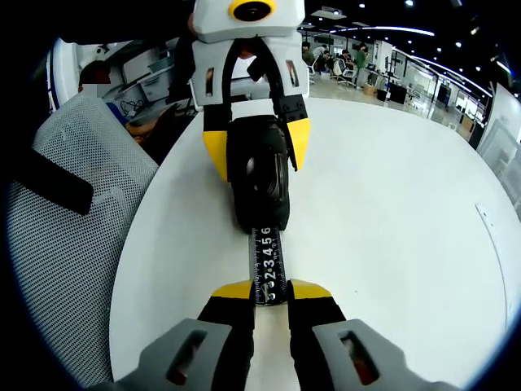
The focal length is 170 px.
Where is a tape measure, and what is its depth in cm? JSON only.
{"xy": [270, 283], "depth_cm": 11.5}
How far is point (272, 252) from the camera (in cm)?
13.1
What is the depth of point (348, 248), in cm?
13.8
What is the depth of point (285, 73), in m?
0.114
